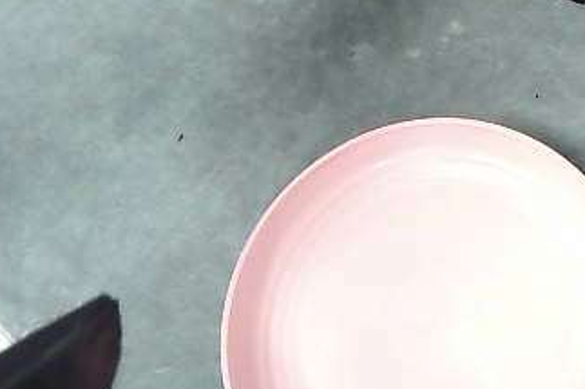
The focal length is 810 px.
1. how far is the hand from the pink plate located at (433, 317) at the finger tips
Round it. Tell me briefly.
My estimate: 29cm.
